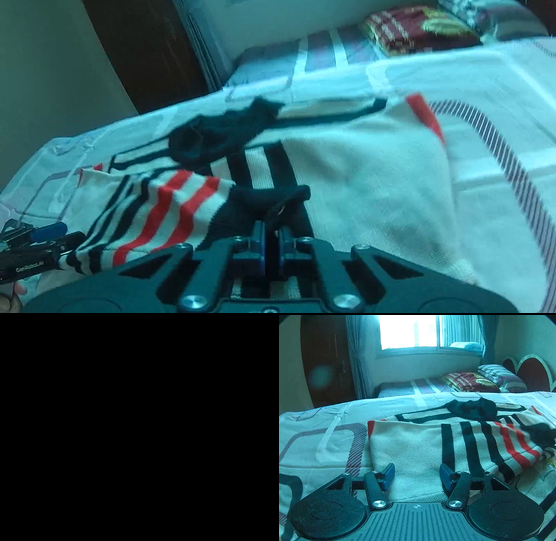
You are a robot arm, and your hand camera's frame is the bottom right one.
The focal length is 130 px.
Query: what depth is the black collar at (471, 409) at
Result: About 28.7 cm.
Query: If you measured from the camera, would the dark wardrobe at (325, 359) or the surface at (319, 485) be closer?
Result: The surface at (319, 485).
Query: How far into the scene is the sweater at (411, 443), counting from the camera?
Result: About 19.0 cm.
